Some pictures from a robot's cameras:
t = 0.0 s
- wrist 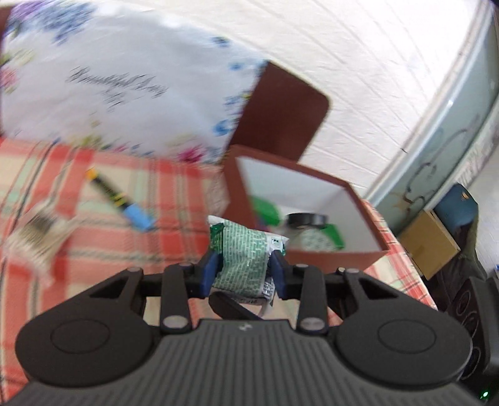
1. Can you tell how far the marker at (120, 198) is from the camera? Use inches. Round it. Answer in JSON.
{"value_in": 11}
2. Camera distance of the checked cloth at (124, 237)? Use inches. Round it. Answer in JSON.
{"value_in": 10}
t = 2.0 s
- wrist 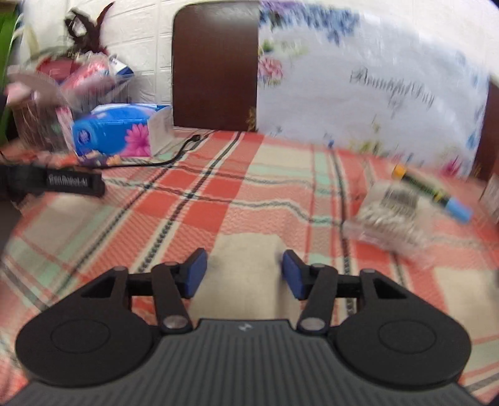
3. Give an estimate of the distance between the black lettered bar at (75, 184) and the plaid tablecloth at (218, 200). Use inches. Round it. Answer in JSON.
{"value_in": 5}
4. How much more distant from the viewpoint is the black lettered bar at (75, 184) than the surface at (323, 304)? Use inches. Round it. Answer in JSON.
{"value_in": 3}
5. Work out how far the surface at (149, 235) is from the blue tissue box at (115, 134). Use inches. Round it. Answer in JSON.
{"value_in": 7}
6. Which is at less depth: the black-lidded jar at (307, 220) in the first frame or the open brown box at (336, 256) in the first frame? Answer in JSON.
{"value": "open brown box"}
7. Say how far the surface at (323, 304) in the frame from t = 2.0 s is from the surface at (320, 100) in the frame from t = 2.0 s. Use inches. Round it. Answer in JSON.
{"value_in": 14}
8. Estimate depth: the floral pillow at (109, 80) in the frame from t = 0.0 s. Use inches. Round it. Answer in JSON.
{"value_in": 11}
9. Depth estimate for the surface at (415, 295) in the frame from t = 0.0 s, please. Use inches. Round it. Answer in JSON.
{"value_in": 19}
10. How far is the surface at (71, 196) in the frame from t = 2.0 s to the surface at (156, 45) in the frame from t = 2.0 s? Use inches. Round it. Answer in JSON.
{"value_in": 13}
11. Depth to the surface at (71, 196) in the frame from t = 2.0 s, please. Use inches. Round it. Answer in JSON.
{"value_in": 8}
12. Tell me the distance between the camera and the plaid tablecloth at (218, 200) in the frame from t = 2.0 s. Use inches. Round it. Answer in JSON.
{"value_in": 8}
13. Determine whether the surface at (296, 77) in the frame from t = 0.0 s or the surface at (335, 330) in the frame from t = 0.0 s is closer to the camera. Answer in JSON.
{"value": "surface at (335, 330) in the frame from t = 0.0 s"}
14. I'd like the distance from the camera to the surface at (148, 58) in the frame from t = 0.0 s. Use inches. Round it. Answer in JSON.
{"value_in": 12}
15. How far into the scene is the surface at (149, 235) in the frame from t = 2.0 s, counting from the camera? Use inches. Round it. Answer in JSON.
{"value_in": 7}
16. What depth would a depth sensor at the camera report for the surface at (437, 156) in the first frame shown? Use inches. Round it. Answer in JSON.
{"value_in": 34}
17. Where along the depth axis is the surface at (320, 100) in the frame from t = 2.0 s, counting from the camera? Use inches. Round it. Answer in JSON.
{"value_in": 13}
